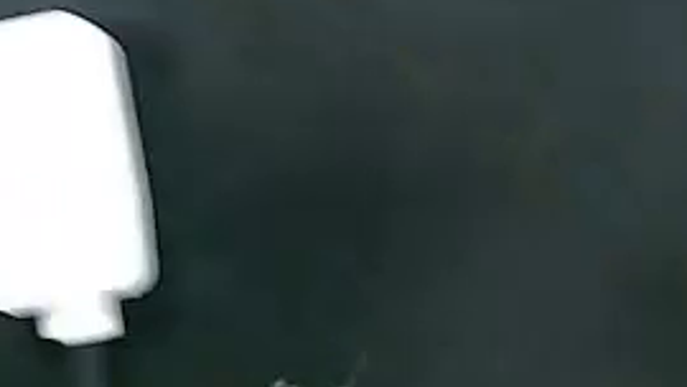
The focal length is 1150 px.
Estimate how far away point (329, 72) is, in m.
0.221
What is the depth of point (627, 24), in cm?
22.5
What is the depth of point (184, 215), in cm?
22.1
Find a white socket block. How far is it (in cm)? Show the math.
Location: (36, 166)
Opposite edges: (8, 18), (73, 342)
Size in the image = √((73 − 8)² + (342 − 18)²) = 330 px
Actual size ≈ 5.9 cm
Depth = focal length × actual size ÷ size in the image = 1150 × 5.9 ÷ 330 = 20.6 cm
